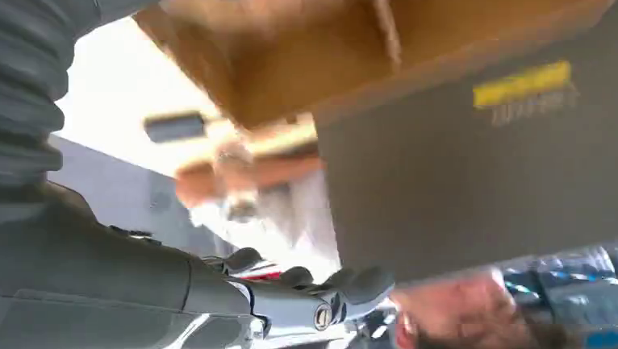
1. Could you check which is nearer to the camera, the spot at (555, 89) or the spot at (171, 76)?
The spot at (555, 89).
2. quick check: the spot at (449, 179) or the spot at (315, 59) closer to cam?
The spot at (315, 59).
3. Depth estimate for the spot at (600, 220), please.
Roughly 23.6 centimetres.
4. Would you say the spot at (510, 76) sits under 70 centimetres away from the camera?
Yes.
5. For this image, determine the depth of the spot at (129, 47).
Roughly 30.4 centimetres.
